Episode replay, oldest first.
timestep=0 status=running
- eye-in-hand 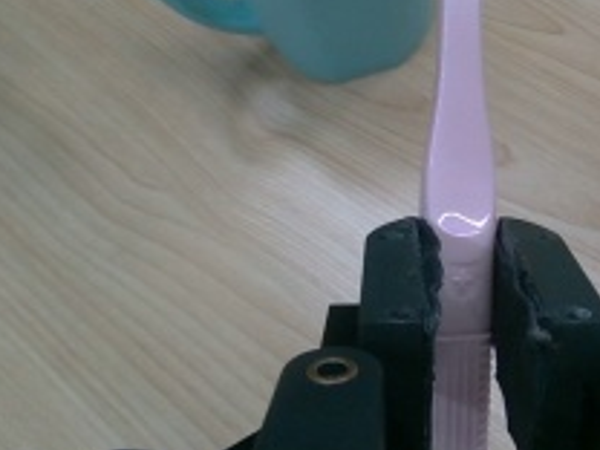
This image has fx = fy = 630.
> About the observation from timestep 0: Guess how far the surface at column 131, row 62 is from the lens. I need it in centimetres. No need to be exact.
Close to 30 centimetres.
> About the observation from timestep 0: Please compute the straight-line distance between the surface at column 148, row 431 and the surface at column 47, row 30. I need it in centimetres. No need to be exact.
About 20 centimetres apart.
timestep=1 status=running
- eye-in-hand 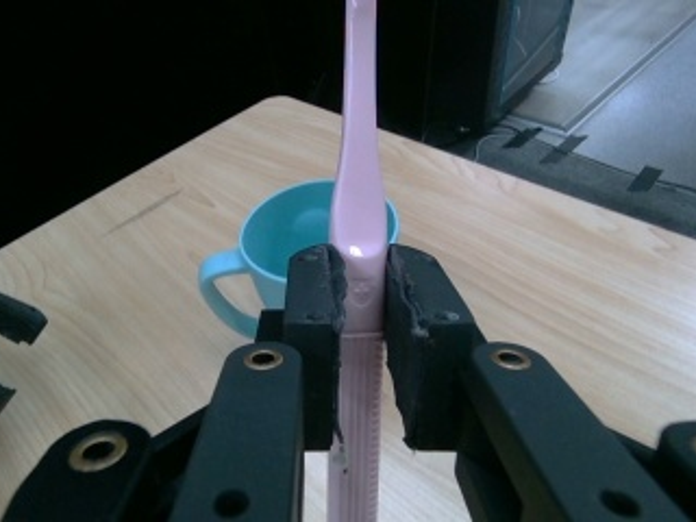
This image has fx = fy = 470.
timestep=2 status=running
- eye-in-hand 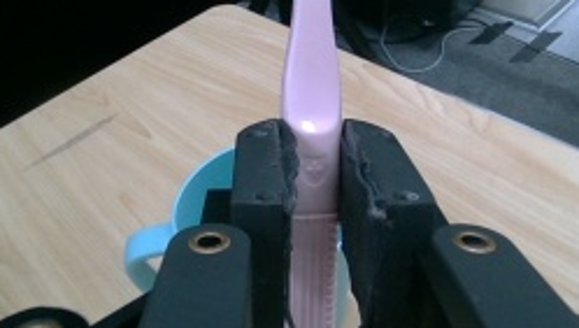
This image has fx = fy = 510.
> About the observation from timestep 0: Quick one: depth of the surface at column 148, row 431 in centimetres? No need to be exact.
I'd estimate 23 centimetres.
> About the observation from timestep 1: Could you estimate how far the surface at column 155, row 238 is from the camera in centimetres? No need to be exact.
Roughly 42 centimetres.
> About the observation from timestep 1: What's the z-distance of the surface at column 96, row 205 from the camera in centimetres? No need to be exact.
I'd say 47 centimetres.
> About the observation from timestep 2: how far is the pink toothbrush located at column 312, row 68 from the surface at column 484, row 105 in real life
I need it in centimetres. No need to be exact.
The distance is about 138 centimetres.
